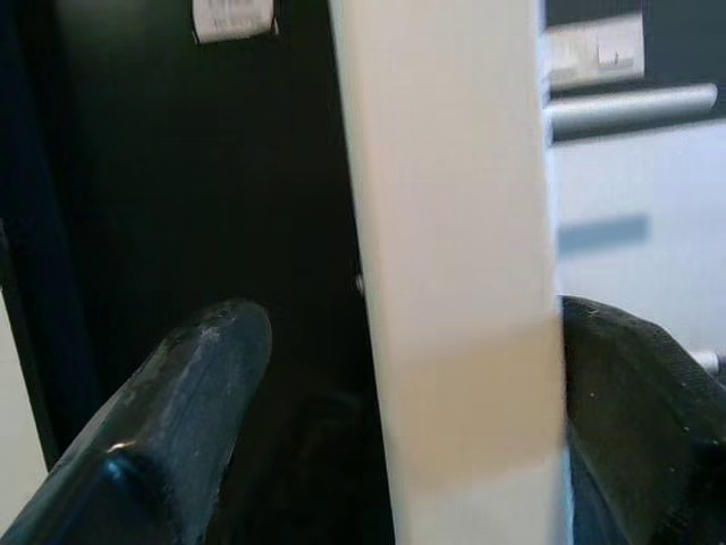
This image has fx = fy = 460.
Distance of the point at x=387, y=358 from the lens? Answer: 84 millimeters
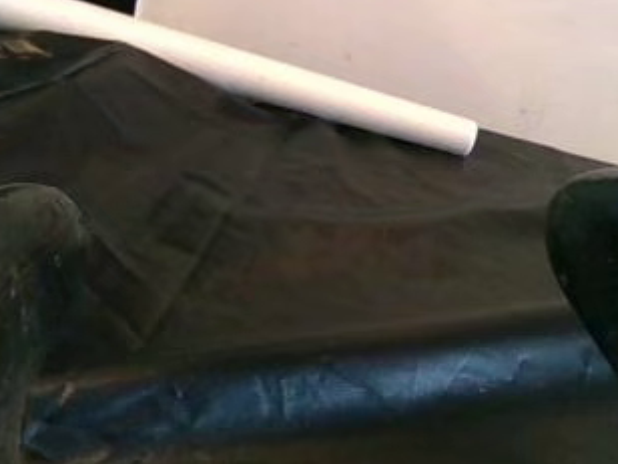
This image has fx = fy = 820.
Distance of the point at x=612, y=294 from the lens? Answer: 91 millimeters
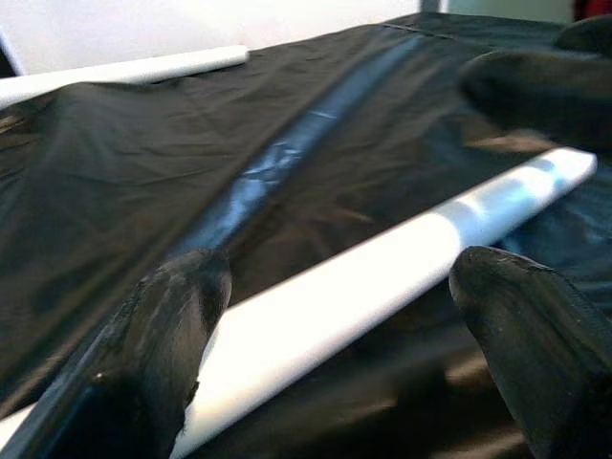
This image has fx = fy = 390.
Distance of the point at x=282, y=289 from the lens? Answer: 151 millimeters
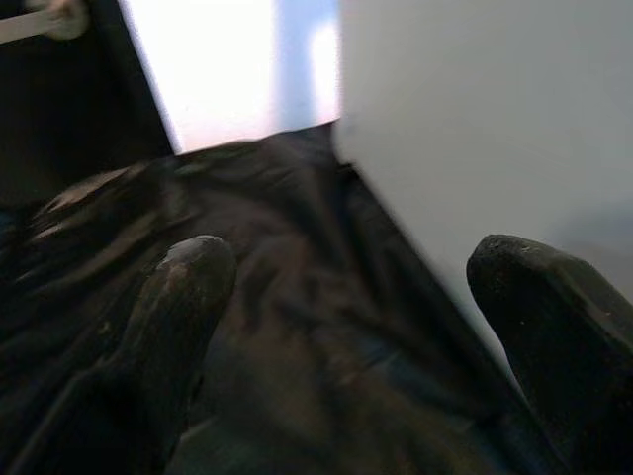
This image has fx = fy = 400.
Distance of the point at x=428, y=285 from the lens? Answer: 311 millimeters
